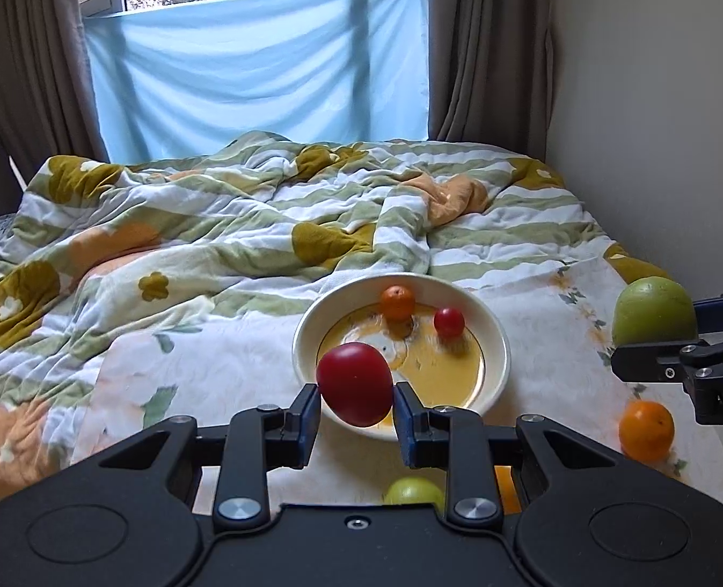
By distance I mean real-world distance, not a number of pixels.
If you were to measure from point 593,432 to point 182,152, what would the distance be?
1.573 metres

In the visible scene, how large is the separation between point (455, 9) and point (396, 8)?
23.9 centimetres

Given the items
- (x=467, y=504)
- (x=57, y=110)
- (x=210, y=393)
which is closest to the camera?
(x=467, y=504)

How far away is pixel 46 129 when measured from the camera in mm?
1007

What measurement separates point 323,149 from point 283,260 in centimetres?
56.1

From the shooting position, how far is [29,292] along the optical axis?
0.701 meters

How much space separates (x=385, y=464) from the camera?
0.297 m

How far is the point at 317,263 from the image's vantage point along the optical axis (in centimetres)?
77.2

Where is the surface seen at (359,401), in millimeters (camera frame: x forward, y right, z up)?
(139, -1, -38)

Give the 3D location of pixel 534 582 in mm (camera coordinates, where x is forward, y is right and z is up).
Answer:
(42, 25, -41)

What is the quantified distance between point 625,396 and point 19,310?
3.653 feet

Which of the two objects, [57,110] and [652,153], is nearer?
[652,153]

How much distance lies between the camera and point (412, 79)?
1.371 meters

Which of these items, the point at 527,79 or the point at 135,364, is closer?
the point at 135,364

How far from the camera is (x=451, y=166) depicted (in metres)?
1.114

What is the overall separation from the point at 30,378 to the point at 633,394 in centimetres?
95.0

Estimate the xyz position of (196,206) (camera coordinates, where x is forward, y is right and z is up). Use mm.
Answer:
(878, -391, 208)

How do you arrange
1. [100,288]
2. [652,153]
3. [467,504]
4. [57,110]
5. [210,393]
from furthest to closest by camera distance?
[57,110] → [652,153] → [100,288] → [210,393] → [467,504]

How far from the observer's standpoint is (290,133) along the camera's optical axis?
1.429 metres

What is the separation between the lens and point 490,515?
5.8cm

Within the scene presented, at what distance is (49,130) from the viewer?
1.020 meters

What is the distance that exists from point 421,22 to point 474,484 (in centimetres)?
156.7

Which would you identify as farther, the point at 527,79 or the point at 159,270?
the point at 527,79
